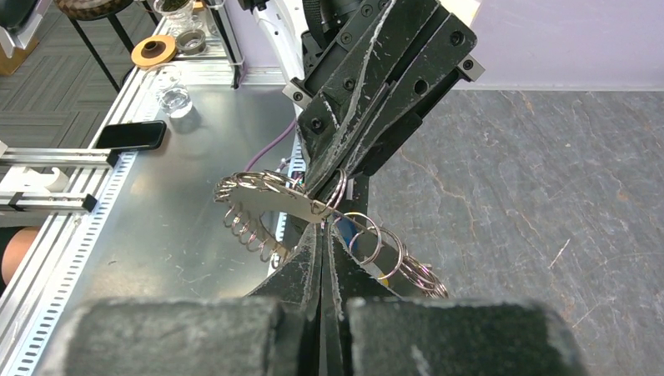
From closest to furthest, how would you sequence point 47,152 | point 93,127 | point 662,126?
point 662,126 < point 47,152 < point 93,127

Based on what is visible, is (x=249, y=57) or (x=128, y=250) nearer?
(x=128, y=250)

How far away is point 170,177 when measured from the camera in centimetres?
72.2

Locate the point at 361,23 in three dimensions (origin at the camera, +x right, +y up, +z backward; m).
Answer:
(0.017, 0.092, -0.201)

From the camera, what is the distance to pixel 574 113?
2.390 feet

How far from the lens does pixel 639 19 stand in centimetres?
68.9

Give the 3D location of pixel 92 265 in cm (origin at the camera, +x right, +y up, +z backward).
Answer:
(-42.8, -13.8, -62.9)

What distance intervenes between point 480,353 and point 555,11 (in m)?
0.86

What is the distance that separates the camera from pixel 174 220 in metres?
0.67

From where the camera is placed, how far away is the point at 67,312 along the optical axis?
587 mm

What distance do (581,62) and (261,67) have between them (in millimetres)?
719

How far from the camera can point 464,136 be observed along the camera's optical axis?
720 millimetres

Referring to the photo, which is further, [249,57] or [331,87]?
[249,57]

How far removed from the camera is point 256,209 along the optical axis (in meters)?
0.18

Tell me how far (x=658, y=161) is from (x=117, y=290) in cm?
98.6

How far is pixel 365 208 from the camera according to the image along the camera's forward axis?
616 mm

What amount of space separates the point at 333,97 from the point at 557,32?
74.1 centimetres

